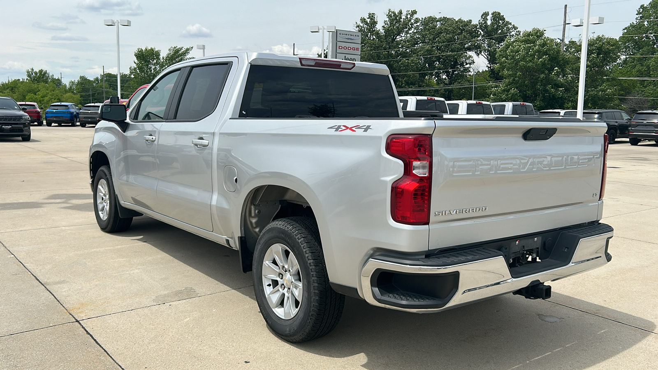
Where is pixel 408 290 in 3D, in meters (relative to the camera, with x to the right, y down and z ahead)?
(0.43, 0.57, 3.05)

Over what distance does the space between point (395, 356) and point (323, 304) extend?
0.59 m

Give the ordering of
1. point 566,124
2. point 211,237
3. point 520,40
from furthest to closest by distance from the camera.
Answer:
point 520,40
point 211,237
point 566,124

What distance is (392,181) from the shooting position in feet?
9.68

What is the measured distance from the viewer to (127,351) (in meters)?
3.53

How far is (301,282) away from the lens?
3.58 metres

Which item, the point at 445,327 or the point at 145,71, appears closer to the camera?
the point at 445,327

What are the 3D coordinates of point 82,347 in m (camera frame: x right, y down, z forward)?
(-1.55, 1.02, 3.58)

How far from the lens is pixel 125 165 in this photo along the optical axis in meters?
5.91

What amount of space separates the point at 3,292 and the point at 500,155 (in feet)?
13.0

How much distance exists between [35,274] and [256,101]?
2.56 metres

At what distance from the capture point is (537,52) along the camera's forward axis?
43.2 meters

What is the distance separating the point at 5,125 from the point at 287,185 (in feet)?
71.4

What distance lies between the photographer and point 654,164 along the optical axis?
1747 cm

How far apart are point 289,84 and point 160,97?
1544mm

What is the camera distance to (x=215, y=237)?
14.8 ft

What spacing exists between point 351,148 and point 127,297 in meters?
2.45

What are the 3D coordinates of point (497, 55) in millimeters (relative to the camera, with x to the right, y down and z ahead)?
(14211, -10923, 47688)

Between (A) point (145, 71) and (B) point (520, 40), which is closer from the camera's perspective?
(B) point (520, 40)

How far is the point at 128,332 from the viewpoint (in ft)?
12.5

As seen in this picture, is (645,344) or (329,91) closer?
(645,344)

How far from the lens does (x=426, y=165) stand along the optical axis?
9.55 ft

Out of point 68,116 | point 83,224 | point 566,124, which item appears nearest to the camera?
point 566,124
